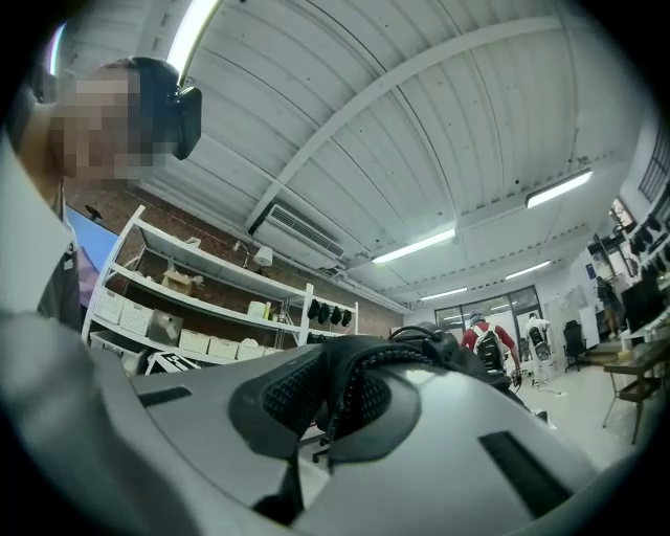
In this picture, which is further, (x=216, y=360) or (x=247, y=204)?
(x=247, y=204)

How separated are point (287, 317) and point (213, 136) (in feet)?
8.00

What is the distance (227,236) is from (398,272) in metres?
3.50

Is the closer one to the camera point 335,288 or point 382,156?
point 382,156

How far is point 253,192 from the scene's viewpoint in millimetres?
1843

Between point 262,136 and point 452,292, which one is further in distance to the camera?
point 452,292

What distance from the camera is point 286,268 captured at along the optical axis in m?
2.67

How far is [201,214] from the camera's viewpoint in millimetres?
1712

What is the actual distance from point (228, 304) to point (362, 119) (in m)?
2.52

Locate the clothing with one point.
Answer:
(504, 337)

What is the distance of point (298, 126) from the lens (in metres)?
1.16

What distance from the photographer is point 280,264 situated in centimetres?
259.4

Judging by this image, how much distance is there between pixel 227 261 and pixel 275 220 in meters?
0.91

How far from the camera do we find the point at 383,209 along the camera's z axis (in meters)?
2.01

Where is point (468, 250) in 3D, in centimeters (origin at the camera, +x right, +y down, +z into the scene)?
(267.9, -28.3, 258.9)

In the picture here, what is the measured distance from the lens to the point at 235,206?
2.06m

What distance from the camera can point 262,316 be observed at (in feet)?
5.53

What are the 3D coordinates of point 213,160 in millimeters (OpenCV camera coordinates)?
(-1411, -1222, 1387)
